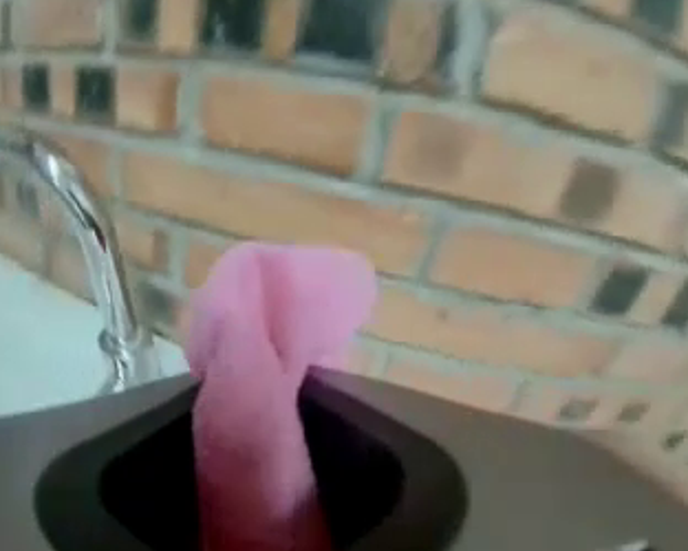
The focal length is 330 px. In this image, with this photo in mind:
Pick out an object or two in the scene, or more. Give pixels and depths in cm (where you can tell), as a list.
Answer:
- faucet (100, 239): 16.5 cm
- cloth (261, 375)

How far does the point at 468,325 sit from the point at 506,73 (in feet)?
0.57

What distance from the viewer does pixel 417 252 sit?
228 millimetres

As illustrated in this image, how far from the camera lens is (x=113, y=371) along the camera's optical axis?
8.90 inches

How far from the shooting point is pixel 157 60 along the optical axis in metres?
0.17

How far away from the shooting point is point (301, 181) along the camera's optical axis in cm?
20.6

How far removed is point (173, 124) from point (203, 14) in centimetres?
7.8

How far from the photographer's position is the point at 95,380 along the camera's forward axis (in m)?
0.28

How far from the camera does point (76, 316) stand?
0.990 ft

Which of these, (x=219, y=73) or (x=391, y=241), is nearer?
(x=219, y=73)

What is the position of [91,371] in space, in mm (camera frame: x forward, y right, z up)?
(285, -250, -113)

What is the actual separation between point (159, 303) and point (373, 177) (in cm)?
22.9

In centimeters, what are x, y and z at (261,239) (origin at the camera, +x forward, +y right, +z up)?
(23.5, -5.9, 2.5)

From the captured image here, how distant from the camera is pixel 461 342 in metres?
0.27

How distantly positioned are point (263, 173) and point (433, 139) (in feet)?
0.35

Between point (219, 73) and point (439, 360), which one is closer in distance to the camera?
point (219, 73)

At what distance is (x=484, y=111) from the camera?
172 millimetres

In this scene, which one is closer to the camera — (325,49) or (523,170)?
(325,49)
